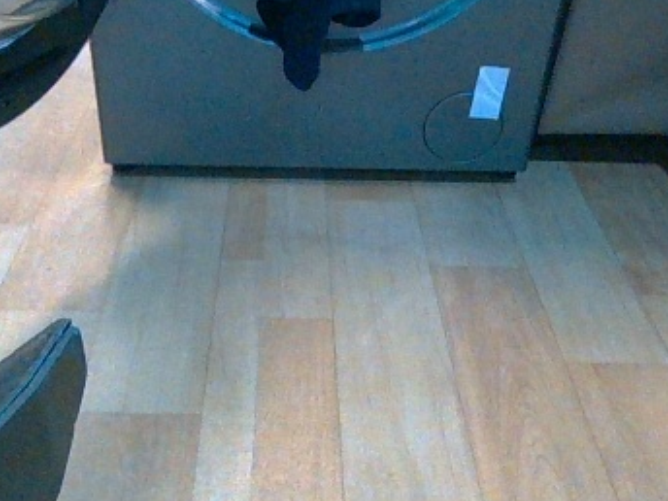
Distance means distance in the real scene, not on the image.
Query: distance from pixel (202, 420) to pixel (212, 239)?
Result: 30 cm
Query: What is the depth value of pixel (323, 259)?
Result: 103 cm
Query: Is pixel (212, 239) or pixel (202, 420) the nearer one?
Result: Pixel (202, 420)
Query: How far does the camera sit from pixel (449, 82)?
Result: 105 cm
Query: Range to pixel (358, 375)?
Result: 88 cm
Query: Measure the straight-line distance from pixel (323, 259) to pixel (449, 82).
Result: 30 cm
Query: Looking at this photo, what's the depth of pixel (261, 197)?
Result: 113 cm
